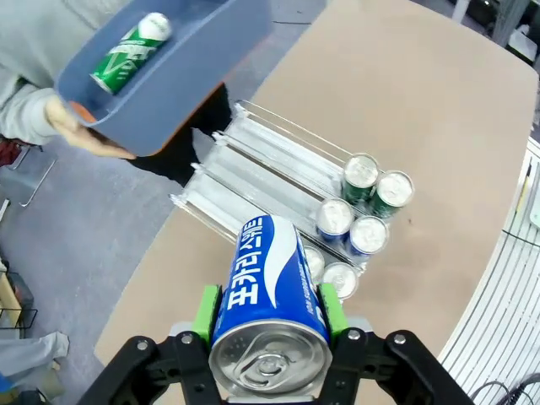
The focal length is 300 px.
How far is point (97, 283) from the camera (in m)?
1.565
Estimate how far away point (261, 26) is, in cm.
37.0
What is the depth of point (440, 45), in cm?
58.3
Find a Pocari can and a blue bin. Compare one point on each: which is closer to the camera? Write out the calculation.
Pocari can: pixel (271, 352), depth ~ 10.5 cm
Blue bin: pixel (216, 33), depth ~ 31.7 cm
Compare the depths: 10.5 < 31.7
Closer: Pocari can
